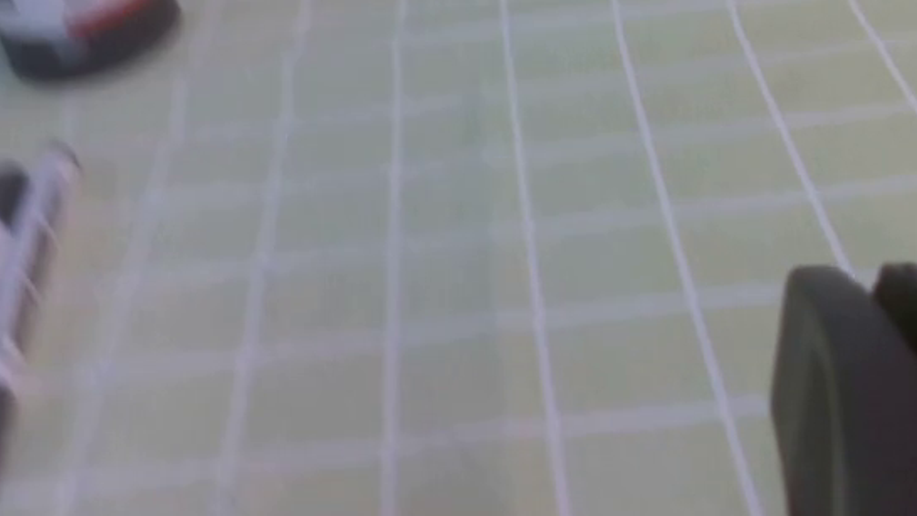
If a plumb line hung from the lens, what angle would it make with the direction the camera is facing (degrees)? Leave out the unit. 45
